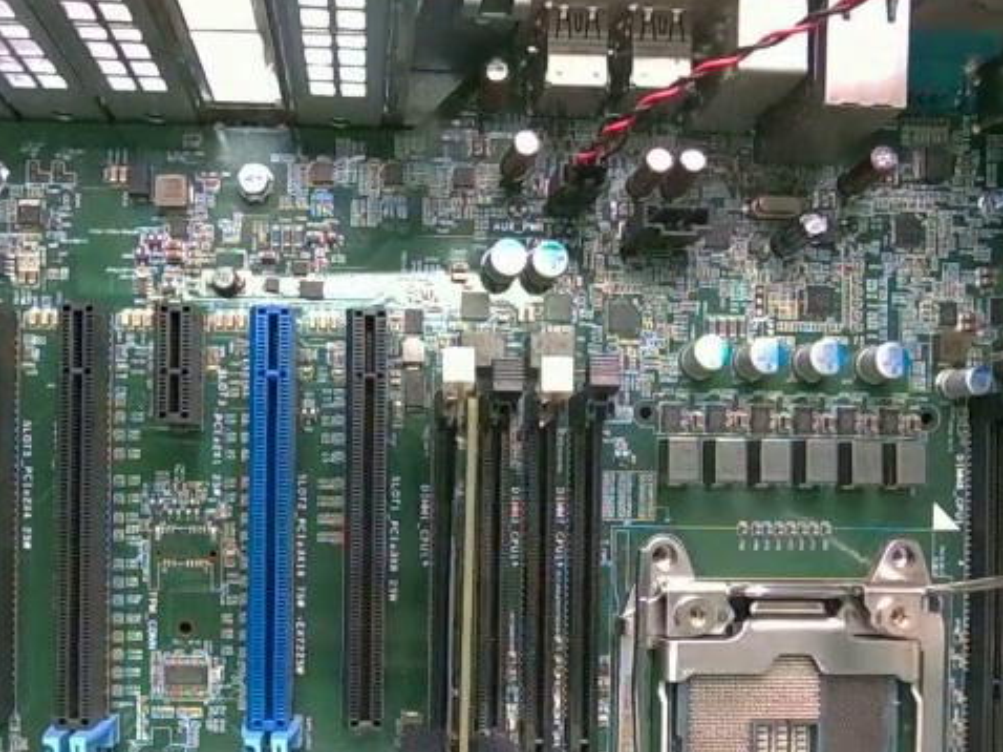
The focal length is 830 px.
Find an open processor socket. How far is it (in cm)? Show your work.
Pixel: (785, 736)
Endpoints: (622, 718), (945, 726)
Apparent size = √((945 - 622)² + (726 - 718)²) = 323 px
Actual size ≈ 7.6 cm
Depth = focal length · actual size / apparent size = 830 · 7.6 / 323 = 19.5 cm
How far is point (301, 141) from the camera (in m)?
0.19
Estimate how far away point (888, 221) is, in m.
0.19
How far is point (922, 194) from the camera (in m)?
0.19
